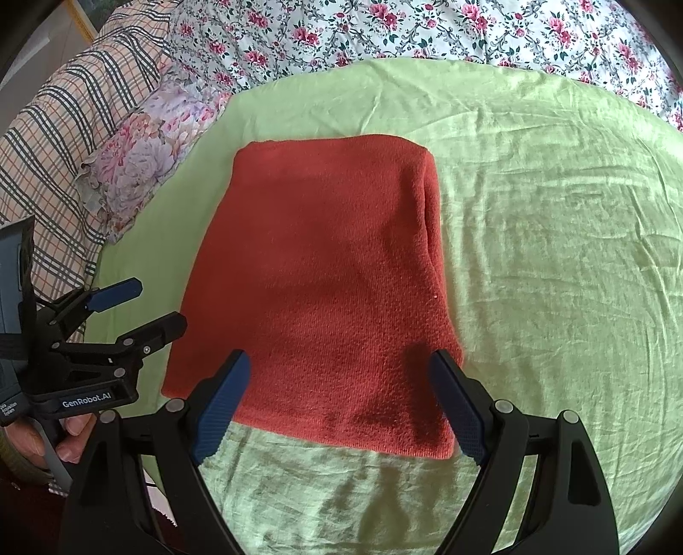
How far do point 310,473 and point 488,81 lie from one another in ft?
1.664

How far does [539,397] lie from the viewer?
0.125m

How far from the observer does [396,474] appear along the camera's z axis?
0.472 feet

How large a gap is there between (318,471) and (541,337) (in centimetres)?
19.2

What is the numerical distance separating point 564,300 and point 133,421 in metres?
0.261

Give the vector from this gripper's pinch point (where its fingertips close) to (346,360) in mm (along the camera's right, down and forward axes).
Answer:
(3, 13, 31)

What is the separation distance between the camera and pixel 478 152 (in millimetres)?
247

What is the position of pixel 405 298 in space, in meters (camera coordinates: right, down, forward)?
(0.042, 0.011, 0.164)

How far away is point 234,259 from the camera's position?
22.9 cm

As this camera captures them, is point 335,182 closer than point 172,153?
Yes

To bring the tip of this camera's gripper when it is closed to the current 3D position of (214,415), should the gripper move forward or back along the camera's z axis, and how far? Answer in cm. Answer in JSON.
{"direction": "back", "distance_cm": 5.4}

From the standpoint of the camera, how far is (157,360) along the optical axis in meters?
0.255

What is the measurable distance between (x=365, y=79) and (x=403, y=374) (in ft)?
1.401

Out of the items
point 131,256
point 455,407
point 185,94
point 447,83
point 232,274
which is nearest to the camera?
point 455,407

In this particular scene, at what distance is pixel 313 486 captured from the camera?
155 millimetres

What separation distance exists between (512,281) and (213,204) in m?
0.392

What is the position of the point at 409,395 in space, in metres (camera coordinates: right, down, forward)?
(0.041, 0.066, 0.140)

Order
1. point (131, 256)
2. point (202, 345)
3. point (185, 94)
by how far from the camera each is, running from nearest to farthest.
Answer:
point (202, 345) < point (131, 256) < point (185, 94)

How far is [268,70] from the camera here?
0.418 meters

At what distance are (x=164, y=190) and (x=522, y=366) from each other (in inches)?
26.20

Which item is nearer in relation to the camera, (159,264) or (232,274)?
(232,274)

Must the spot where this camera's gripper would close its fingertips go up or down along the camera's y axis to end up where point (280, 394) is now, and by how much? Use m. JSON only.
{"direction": "down", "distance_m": 0.039}

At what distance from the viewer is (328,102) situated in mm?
351

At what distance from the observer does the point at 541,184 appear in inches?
7.95

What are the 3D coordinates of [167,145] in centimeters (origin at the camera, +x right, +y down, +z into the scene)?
(-41.6, -33.0, 47.2)

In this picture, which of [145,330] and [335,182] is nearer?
[145,330]

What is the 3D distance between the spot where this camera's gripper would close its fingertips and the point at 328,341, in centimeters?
4.2
